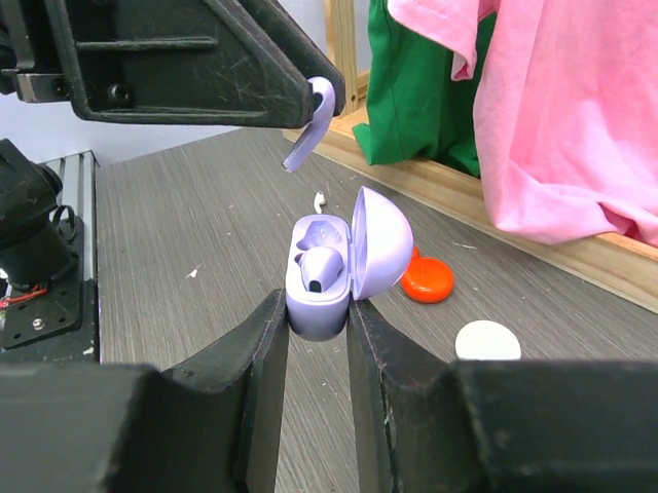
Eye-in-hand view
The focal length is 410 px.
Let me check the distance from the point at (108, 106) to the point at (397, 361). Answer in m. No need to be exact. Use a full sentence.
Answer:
Between the point at (108, 106) and the point at (397, 361), the distance is 0.13 meters.
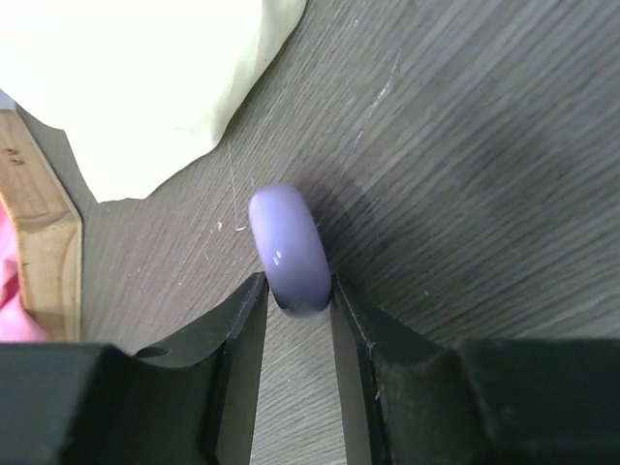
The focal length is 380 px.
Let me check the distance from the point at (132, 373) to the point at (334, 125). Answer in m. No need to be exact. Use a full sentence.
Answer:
Between the point at (132, 373) and the point at (334, 125), the distance is 0.12 meters.
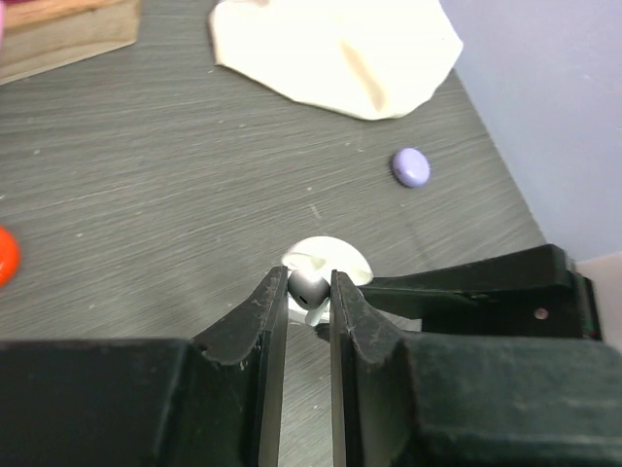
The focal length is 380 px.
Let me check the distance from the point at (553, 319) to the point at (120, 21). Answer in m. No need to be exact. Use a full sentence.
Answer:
Between the point at (553, 319) and the point at (120, 21), the distance is 0.37 meters.
